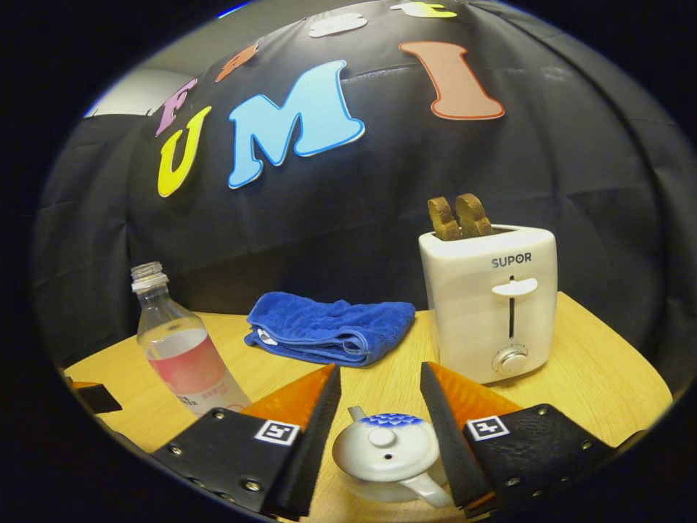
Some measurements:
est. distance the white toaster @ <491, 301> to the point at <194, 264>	70 cm
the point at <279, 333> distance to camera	37 cm
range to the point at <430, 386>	11 cm
